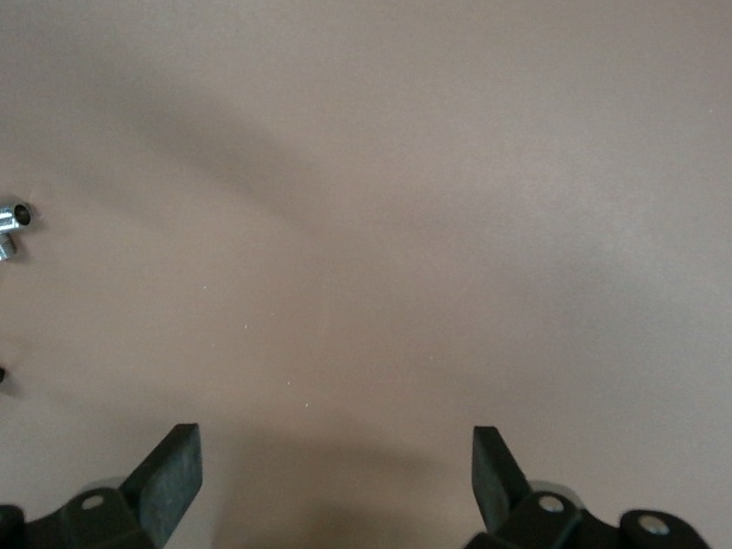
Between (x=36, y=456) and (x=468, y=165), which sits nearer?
(x=468, y=165)

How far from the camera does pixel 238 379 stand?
37.0 cm

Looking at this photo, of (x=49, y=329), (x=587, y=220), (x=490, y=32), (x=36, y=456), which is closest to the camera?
(x=490, y=32)

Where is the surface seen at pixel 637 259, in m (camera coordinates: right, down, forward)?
(0.199, -0.011, 0.335)

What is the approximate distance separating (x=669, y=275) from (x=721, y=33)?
0.521ft

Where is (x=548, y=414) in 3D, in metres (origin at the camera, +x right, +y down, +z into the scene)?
(0.154, 0.118, 0.387)

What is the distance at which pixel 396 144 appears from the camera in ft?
0.99

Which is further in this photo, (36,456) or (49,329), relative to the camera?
(36,456)

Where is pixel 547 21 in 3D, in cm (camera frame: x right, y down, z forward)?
(11.0, -15.3, 27.8)

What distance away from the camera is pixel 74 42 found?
0.28 metres

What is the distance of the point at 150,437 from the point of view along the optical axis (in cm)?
39.0

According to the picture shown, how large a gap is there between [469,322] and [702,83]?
8.52 inches

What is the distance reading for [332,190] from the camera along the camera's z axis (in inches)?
12.36

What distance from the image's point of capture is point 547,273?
33.9 centimetres

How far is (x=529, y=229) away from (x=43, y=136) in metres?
0.33

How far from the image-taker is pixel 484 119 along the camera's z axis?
11.74 inches

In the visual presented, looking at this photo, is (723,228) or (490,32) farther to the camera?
(723,228)

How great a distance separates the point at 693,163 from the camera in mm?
309

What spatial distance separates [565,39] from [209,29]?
216 mm

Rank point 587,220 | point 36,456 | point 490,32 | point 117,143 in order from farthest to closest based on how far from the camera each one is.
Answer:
point 36,456, point 587,220, point 117,143, point 490,32

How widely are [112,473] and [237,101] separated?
13.39 inches

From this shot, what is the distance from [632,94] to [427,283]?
0.18m

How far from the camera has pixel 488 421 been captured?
38.8 centimetres
